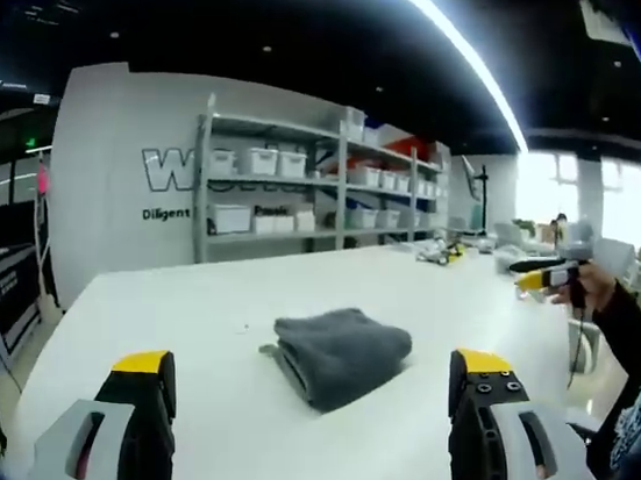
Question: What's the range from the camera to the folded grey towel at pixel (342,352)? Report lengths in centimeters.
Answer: 31.6

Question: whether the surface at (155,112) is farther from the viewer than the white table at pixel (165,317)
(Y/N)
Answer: Y

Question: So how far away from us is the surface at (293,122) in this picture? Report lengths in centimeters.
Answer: 298.8

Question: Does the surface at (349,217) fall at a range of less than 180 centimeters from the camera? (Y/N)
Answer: N

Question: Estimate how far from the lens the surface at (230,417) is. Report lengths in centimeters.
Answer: 23.1

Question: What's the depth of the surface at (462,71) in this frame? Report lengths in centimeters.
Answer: 224.4

